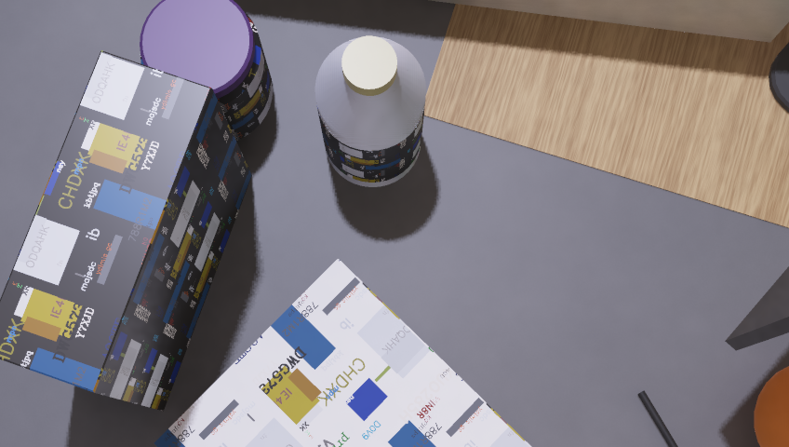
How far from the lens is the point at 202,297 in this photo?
2.781 feet

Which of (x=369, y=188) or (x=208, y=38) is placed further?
(x=369, y=188)

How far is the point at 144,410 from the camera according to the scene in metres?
0.849

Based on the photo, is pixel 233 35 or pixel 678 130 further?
pixel 678 130

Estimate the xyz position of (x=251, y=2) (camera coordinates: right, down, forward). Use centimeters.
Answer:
(-9.7, -15.0, 89.9)

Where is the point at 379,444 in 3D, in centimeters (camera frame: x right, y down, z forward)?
(-0.9, 13.6, 81.3)

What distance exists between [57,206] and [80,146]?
1.27 inches

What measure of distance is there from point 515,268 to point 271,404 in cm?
18.3

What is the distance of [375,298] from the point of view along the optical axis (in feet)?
2.722

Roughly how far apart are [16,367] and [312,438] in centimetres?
20.1

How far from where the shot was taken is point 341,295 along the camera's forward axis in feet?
2.722

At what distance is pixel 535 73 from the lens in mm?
890

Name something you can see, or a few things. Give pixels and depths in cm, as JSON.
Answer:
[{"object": "box", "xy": [126, 236], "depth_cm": 66.1}, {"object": "jar", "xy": [212, 55], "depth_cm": 77.8}]

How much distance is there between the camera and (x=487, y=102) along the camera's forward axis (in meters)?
0.886

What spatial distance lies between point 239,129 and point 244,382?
163 mm

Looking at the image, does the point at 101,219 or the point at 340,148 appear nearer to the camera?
the point at 101,219

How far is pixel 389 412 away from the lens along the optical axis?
81.7cm

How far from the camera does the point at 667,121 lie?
0.884 metres
